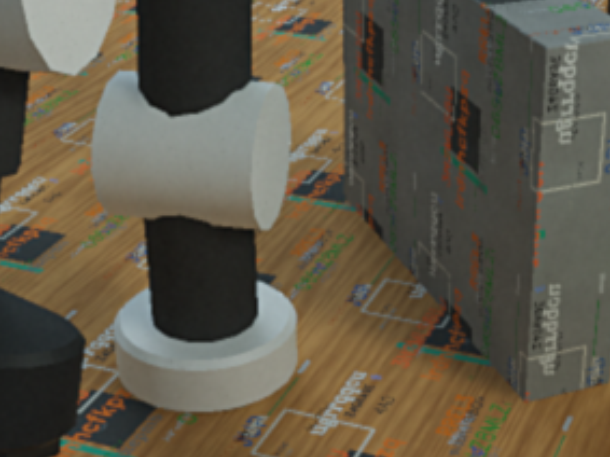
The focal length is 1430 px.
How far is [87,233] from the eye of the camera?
0.992 meters

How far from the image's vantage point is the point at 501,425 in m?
0.778

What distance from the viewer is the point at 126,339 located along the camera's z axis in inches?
31.60

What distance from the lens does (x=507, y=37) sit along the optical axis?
29.06 inches

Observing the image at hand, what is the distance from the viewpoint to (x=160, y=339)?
801 millimetres

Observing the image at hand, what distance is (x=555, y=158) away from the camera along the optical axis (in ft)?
2.394

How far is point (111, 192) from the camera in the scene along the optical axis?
757 mm

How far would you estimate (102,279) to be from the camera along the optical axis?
3.066 feet

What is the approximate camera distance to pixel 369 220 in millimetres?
990
